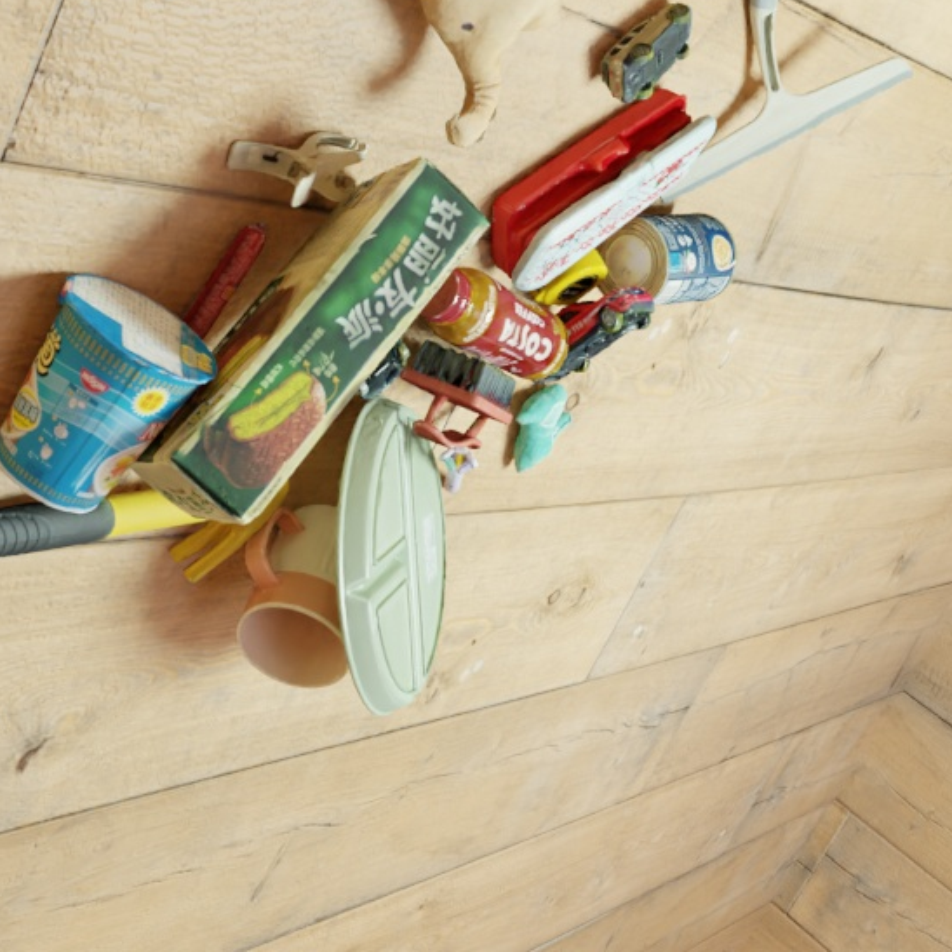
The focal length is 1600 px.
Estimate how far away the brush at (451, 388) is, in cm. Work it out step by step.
Edges: (403, 381), (515, 381)
Actual size parallel to the image plane ≈ 8.4 cm
Apparent size = 515 − 403 = 112 px
Depth = focal length × actual size ÷ apparent size = 1600 × 8.4 ÷ 112 = 120.0 cm
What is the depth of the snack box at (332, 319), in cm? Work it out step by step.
Edges: (439, 168), (172, 502)
Actual size parallel to the image plane ≈ 25.6 cm
Apparent size = √((439 − 172)² + (502 − 168)²) = 428 px
Depth = focal length × actual size ÷ apparent size = 1600 × 25.6 ÷ 428 = 95.7 cm
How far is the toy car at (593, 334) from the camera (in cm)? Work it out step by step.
Edges: (545, 376), (653, 302)
Actual size parallel to the image plane ≈ 10.4 cm
Apparent size = √((653 − 545)² + (376 − 302)²) = 131 px
Depth = focal length × actual size ÷ apparent size = 1600 × 10.4 ÷ 131 = 127.0 cm
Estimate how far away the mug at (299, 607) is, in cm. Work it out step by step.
Edges: (282, 510), (295, 687)
Actual size parallel to the image plane ≈ 12.6 cm
Apparent size = √((295 − 282)² + (687 − 510)²) = 177 px
Depth = focal length × actual size ÷ apparent size = 1600 × 12.6 ÷ 177 = 113.9 cm
